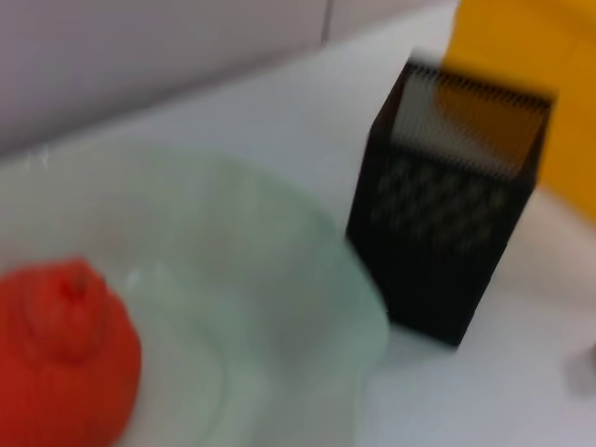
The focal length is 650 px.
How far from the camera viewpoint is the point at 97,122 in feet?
1.431

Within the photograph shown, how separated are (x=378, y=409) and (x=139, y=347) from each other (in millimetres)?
116

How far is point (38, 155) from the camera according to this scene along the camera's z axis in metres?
0.324

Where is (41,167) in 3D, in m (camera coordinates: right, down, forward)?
(-0.128, -0.028, 0.323)

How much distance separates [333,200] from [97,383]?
0.655ft

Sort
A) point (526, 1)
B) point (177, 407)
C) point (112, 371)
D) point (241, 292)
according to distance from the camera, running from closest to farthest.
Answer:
point (112, 371) < point (177, 407) < point (241, 292) < point (526, 1)

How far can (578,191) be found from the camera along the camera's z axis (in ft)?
1.367

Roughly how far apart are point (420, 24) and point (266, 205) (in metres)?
0.323

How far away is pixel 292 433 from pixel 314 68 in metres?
0.322

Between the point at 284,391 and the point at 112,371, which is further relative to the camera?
the point at 284,391

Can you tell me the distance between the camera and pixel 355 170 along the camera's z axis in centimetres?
43.3

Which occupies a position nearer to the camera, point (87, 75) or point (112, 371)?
point (112, 371)

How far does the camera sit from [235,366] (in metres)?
0.317

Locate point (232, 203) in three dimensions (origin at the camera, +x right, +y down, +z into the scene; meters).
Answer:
(-0.035, -0.011, 0.342)

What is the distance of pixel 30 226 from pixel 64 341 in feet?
0.331

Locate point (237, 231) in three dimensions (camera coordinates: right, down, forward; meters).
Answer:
(-0.032, 0.005, 0.343)

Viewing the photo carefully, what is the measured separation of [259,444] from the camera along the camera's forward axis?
0.283 metres

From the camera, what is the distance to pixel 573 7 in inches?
14.66

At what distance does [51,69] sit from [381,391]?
0.267 meters

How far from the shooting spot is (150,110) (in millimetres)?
453

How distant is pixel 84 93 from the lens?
41.6 cm

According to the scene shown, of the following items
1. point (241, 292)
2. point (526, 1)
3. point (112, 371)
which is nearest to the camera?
point (112, 371)

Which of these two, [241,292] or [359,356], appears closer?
[359,356]
